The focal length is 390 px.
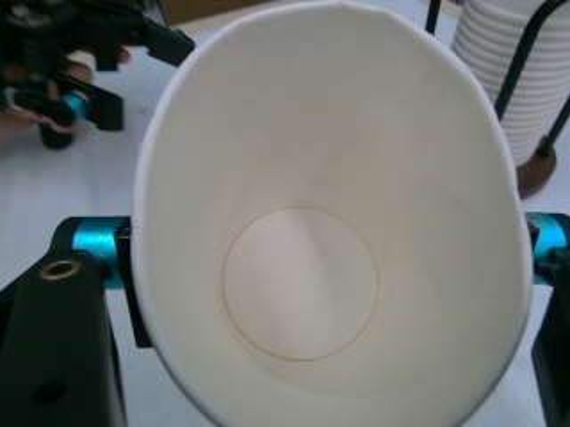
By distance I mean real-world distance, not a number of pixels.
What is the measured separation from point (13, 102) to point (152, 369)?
0.554 ft

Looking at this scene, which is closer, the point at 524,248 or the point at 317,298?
the point at 524,248

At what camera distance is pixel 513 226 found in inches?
2.93

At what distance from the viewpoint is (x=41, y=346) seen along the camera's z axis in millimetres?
51

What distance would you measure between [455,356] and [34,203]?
30.0cm

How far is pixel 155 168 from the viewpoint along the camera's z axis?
0.235 feet

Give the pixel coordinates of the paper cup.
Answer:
(328, 232)

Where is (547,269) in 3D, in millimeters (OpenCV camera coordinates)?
(52, 11, 77)

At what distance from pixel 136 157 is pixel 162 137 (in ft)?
0.843

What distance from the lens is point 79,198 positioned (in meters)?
0.280

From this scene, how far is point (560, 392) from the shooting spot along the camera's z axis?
0.216ft

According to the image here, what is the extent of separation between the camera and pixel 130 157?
1.011 feet

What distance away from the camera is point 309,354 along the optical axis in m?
0.105

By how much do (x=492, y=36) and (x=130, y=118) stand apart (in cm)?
28.6

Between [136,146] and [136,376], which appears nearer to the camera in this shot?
[136,376]

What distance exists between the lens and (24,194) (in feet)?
0.940

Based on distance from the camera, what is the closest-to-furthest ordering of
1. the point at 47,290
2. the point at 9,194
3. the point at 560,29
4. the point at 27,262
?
the point at 47,290, the point at 560,29, the point at 27,262, the point at 9,194

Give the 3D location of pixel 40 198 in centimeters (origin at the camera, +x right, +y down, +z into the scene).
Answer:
(-18.2, -1.1, 28.2)
